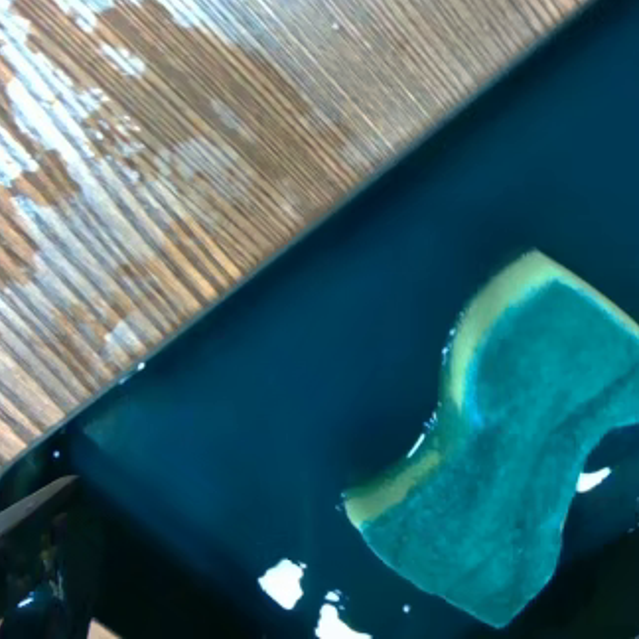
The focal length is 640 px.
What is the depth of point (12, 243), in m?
0.196
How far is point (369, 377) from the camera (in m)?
0.218
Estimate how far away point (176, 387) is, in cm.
21.3
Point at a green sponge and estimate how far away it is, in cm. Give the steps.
Location: (561, 373)
Endpoints: (406, 577), (613, 305)
Size in the image = √((613 - 406)² + (577 - 305)²) = 342 px
True size ≈ 11.2 cm
Depth = focal length × true size / size in the image = 640 × 11.2 / 342 = 21.0 cm
